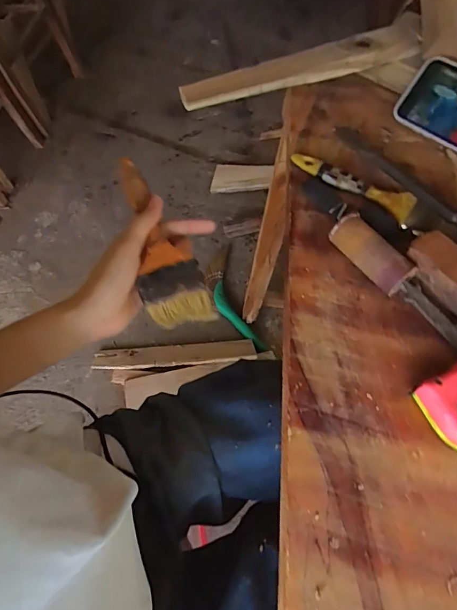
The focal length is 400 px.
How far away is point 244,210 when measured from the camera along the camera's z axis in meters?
1.513

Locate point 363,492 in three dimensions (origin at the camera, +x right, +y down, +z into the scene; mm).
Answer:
(102, 142, 321)

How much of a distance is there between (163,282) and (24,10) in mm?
1558

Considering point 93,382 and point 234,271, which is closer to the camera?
point 93,382

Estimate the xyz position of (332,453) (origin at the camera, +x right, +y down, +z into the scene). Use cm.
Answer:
(8.3, 11.8, 33.1)

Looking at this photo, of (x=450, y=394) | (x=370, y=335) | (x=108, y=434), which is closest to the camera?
(x=450, y=394)

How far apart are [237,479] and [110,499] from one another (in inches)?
8.37

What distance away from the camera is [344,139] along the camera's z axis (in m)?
0.477

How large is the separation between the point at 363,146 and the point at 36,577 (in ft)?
1.623

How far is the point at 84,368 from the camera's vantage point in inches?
48.45

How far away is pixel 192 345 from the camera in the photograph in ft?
4.102

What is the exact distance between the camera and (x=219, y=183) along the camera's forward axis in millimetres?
1528

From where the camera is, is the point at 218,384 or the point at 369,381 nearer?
the point at 369,381

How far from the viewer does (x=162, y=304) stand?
0.354 meters

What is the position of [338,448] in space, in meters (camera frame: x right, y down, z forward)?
(0.088, 0.114, 0.332)

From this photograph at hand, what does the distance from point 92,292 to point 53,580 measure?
195 mm

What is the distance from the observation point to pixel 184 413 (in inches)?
20.99

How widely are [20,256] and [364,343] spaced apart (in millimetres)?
1367

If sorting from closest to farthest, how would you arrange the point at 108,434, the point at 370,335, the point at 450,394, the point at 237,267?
the point at 450,394 < the point at 370,335 < the point at 108,434 < the point at 237,267

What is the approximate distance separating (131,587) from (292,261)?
320 mm

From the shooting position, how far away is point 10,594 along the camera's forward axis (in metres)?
0.225

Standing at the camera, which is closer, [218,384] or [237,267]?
[218,384]

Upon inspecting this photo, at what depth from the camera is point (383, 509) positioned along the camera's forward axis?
0.317 meters
